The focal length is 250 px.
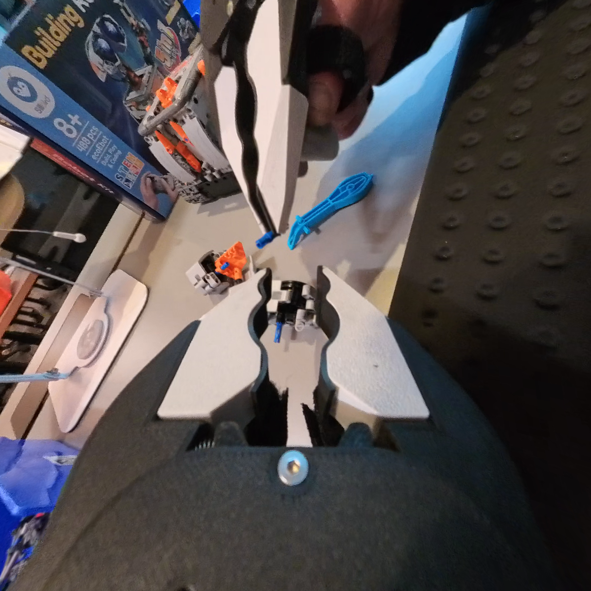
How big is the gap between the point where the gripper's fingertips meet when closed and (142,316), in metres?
0.301

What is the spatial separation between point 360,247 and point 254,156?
111 millimetres

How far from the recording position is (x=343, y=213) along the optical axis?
0.762 ft

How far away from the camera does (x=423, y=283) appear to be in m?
0.153

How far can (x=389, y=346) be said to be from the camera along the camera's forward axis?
0.269 feet

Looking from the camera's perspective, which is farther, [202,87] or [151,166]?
[151,166]

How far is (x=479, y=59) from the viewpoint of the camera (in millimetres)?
190

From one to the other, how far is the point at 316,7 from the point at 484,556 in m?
0.179

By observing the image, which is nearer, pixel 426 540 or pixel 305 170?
pixel 426 540

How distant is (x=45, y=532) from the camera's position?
0.045m

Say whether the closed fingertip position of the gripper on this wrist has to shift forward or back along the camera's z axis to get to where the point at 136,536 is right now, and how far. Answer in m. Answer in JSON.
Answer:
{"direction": "back", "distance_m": 0.111}

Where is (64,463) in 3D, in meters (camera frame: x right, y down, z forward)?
(-0.227, 0.165, 0.244)

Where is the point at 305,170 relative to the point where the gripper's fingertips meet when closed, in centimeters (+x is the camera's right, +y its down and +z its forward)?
(0.7, -7.5, 2.7)

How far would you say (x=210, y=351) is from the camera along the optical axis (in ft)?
0.263

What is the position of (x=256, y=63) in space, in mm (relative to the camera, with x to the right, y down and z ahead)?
(-19, -113, 121)

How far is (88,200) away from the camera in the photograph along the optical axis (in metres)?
1.235

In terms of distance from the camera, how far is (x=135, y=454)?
0.055 m

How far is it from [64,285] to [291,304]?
3979 millimetres

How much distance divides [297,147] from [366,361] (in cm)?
10.7

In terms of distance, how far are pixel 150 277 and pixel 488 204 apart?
41.4 centimetres

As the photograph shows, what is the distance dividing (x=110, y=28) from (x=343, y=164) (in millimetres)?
370

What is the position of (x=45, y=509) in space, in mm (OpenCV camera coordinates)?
(-149, 128, 148)

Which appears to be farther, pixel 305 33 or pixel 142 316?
pixel 142 316

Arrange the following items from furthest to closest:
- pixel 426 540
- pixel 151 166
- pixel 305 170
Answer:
pixel 151 166 > pixel 305 170 > pixel 426 540

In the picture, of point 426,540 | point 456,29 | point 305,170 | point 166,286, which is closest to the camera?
point 426,540

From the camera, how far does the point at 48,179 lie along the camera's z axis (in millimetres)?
1129

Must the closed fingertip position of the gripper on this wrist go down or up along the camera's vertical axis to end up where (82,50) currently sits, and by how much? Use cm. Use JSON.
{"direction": "up", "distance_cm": 28.9}
